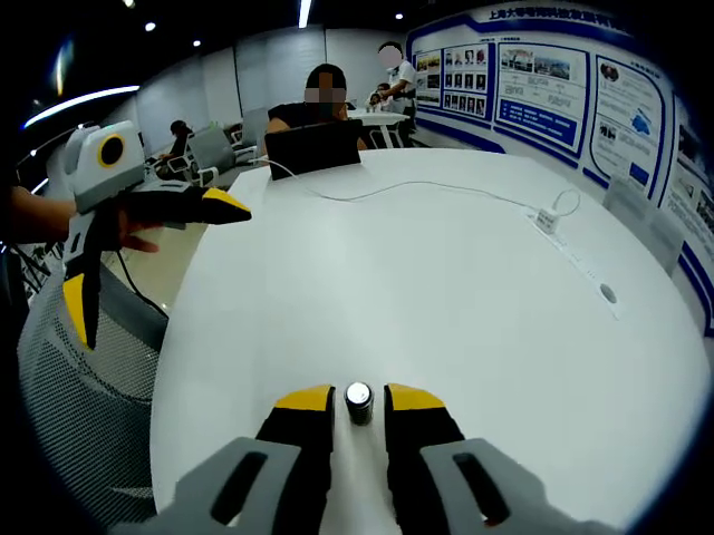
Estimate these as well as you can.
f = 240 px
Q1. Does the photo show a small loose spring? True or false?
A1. false

Q2. From the camera, how far is the spot at (228,340)? Use a full sentence.
A2. The z-distance from the camera to the spot at (228,340) is 19.5 cm.

Q3. Estimate how far from the lens the table seen at (324,223) is. Use a full sentence. Not visible? Then just say 'none'.
A3. The photo places the table seen at (324,223) at a depth of 33.7 cm.

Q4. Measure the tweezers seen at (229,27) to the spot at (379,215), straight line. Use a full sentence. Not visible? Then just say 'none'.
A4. none

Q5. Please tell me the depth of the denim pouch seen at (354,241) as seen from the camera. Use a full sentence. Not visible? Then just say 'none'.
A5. none

